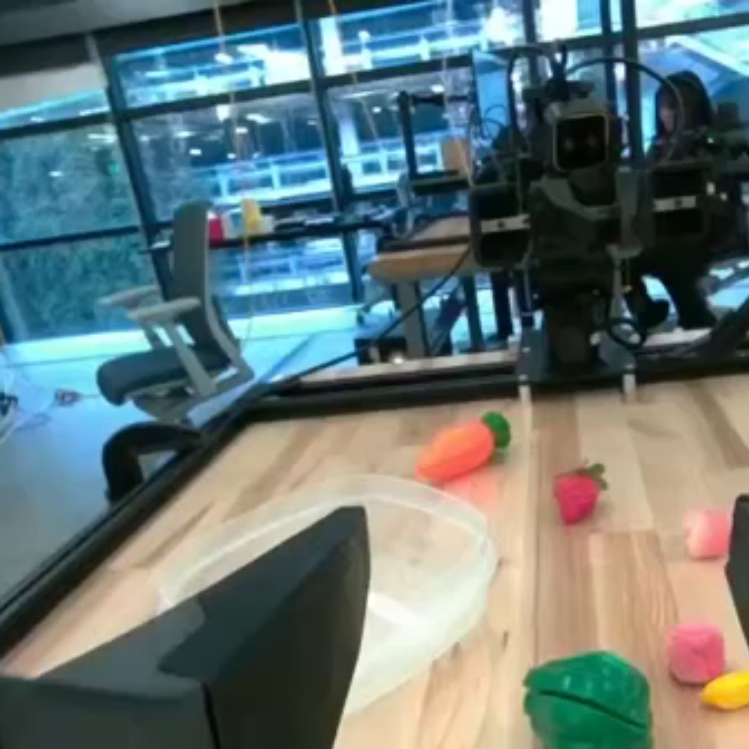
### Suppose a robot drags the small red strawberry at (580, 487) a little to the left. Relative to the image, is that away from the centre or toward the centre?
Toward the centre.

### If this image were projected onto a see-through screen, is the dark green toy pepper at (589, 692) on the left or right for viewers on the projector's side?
Right.

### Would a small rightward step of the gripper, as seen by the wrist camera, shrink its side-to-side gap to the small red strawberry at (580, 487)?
Yes.

